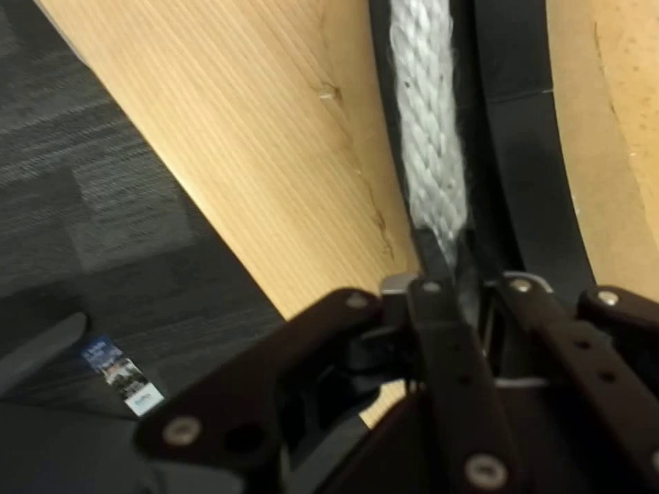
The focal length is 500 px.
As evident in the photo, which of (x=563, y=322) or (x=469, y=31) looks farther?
(x=469, y=31)

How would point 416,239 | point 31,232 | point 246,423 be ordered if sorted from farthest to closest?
point 31,232 → point 416,239 → point 246,423

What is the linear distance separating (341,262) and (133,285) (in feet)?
3.277

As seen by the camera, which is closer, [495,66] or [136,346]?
[495,66]

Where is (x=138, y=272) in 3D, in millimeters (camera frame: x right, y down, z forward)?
(-420, 56, 1148)

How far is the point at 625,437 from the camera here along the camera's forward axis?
0.225 feet

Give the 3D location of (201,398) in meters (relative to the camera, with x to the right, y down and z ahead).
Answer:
(-0.022, 0.027, 0.090)

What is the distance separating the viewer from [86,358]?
3.891ft

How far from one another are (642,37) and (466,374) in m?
0.244

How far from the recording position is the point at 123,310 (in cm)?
116.6

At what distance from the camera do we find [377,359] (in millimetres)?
122

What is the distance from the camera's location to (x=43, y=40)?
1.085 meters

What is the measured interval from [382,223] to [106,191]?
3.317ft

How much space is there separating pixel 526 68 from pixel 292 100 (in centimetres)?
11.5

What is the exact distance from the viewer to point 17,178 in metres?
1.140

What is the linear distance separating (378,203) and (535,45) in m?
0.103

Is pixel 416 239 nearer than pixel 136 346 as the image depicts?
Yes

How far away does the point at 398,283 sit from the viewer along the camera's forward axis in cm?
13.9

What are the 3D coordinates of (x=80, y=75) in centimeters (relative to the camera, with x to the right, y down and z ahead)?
(-51.3, -35.5, 108.6)

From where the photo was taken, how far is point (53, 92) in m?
1.098

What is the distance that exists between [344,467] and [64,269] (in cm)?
123.9

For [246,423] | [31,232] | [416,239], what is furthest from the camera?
[31,232]

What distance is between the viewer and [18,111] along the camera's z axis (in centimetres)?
111.2
